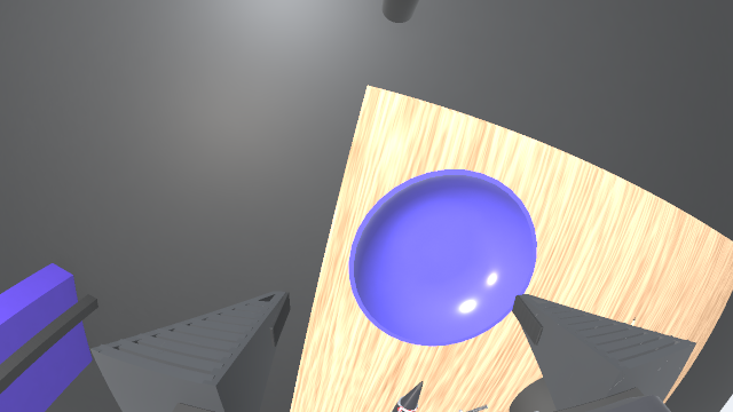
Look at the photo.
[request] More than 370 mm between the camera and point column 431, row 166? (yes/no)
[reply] no
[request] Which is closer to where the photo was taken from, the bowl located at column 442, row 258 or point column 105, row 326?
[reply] the bowl located at column 442, row 258
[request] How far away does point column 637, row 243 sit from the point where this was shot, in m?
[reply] 0.22 m
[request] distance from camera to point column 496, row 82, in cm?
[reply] 81 cm
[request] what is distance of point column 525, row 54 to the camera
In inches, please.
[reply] 31 in
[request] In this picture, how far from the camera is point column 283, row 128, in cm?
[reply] 85 cm
